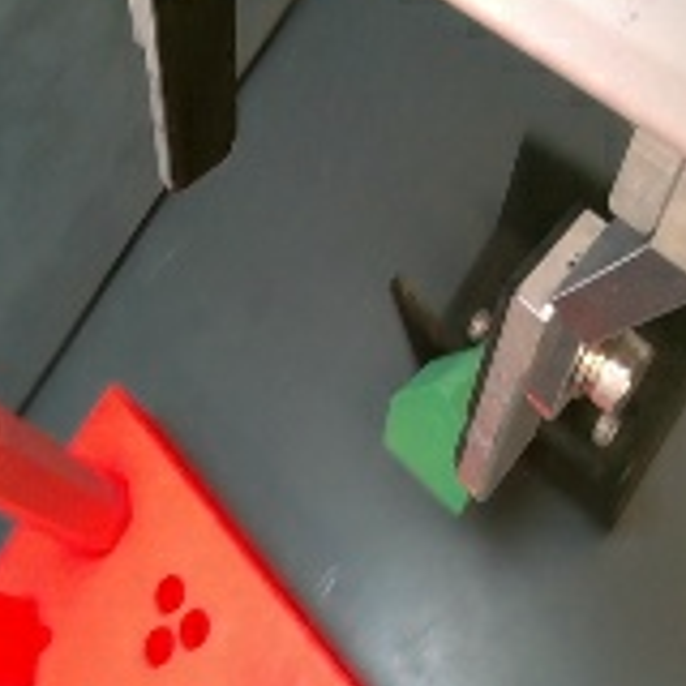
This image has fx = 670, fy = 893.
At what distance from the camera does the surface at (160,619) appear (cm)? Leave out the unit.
32.6
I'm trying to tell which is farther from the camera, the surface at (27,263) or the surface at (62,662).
surface at (27,263)
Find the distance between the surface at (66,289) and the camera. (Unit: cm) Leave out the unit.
45.3
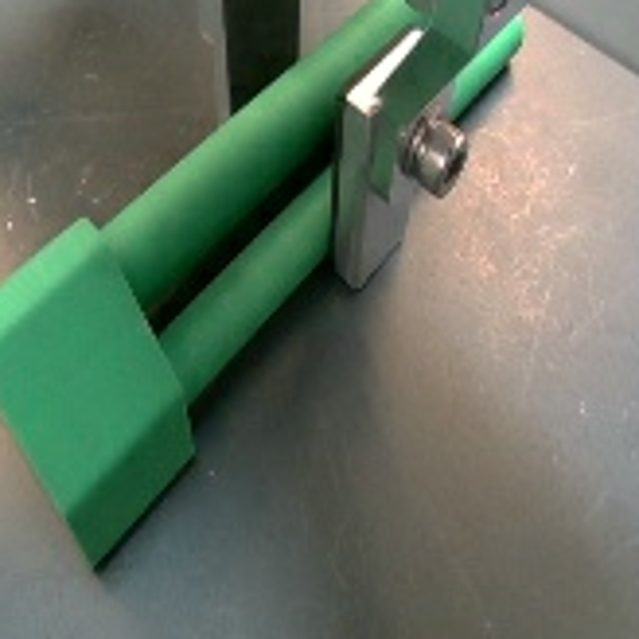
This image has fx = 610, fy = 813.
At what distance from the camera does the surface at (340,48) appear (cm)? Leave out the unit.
14.7
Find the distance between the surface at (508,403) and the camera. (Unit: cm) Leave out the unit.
13.0
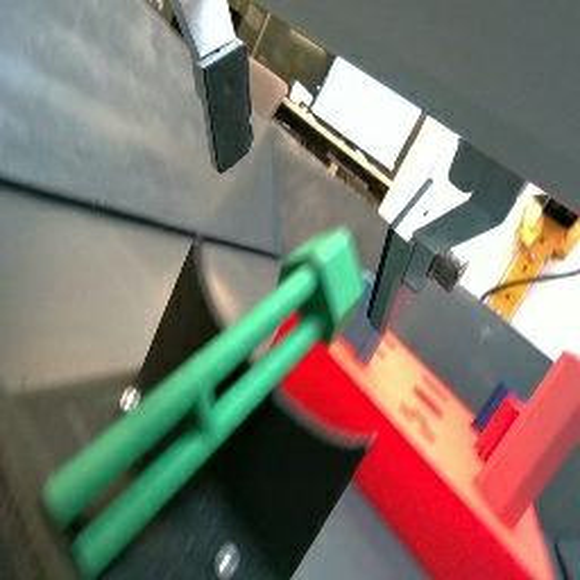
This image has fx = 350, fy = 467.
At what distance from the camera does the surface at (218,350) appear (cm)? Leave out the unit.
14.1
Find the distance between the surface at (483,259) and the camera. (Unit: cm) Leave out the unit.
58.9
